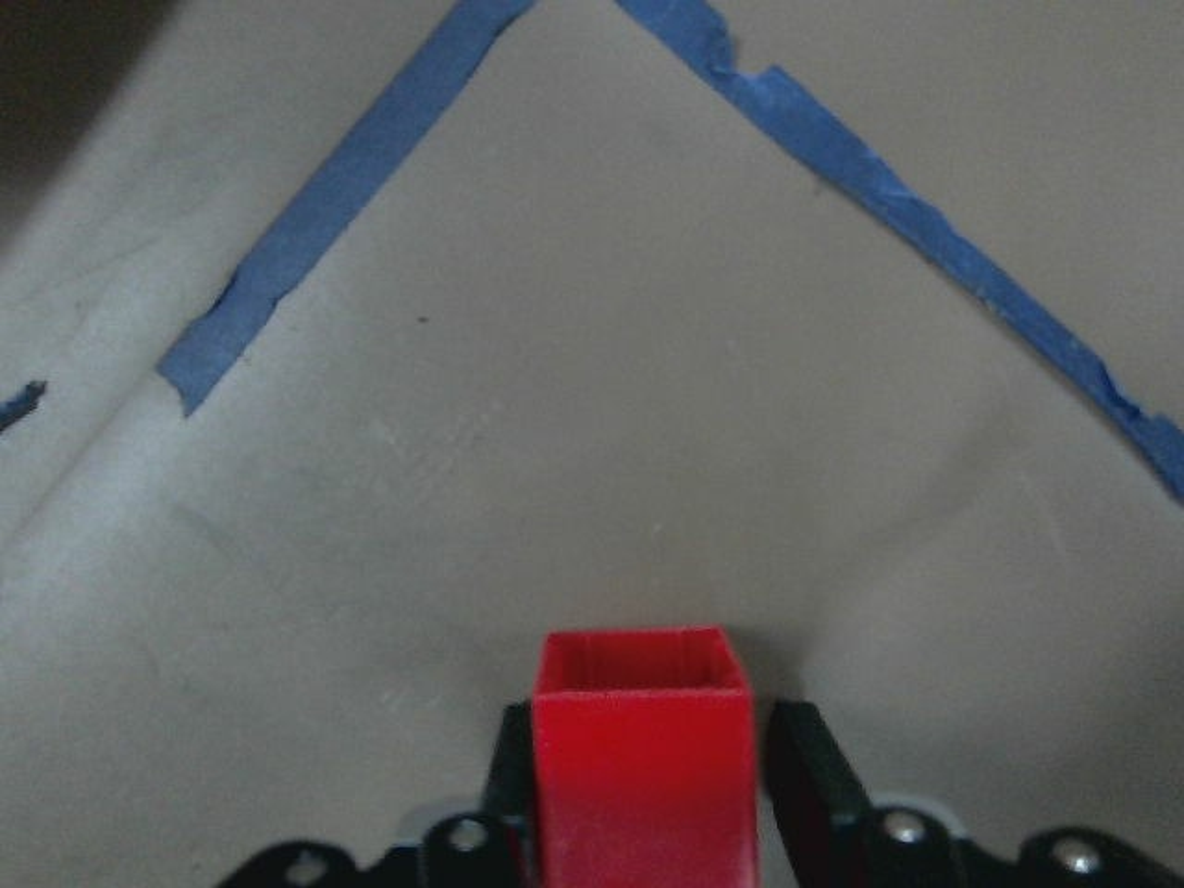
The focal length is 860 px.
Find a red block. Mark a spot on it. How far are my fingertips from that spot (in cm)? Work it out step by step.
Where the fingertips would meet: at (661, 759), depth ≈ 16.0 cm
Red block: at (642, 713), depth ≈ 12.2 cm
Forward = object depth - fingertip depth = 12.2 - 16.0 = -3.8 cm
Right of the fingertips ≈ -0.5 cm
Down from the fingertips ≈ -2.1 cm
Total distance = √(forward² + right² + down²) = √((-3.8)² + (-0.5)² + (-2.1)²) = 4.4 cm
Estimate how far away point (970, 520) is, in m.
0.149
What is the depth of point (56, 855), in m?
0.155
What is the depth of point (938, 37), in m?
0.143
